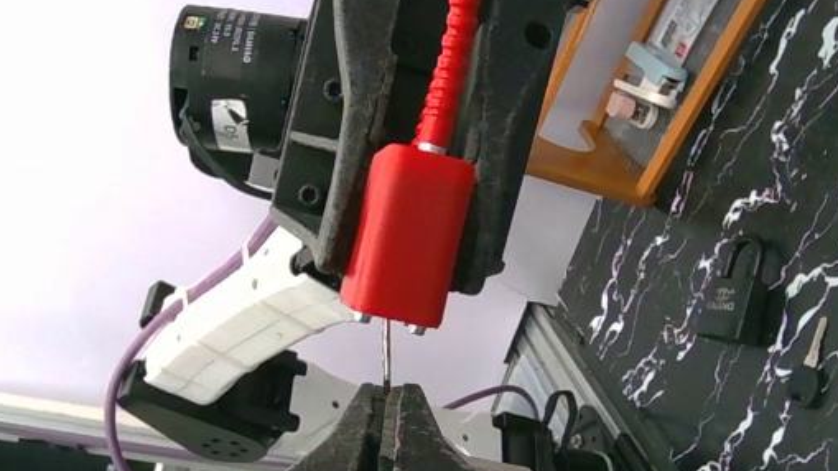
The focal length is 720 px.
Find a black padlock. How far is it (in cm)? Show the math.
Pixel: (736, 292)
Edge pixels: (706, 286), (767, 292)
Apparent size = sqrt((767 - 706)^2 + (292 - 286)^2) = 61 px
Real size ≈ 4.6 cm
Depth = focal length * real size / apparent size = 720 * 4.6 / 61 = 54.3 cm
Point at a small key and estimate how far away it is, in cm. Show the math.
Pixel: (805, 379)
Edge pixels: (800, 404), (828, 321)
Apparent size = sqrt((828 - 800)^2 + (404 - 321)^2) = 88 px
Real size ≈ 6.0 cm
Depth = focal length * real size / apparent size = 720 * 6.0 / 88 = 49.1 cm
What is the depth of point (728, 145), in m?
0.632
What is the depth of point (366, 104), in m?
0.156
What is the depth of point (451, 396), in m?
1.014
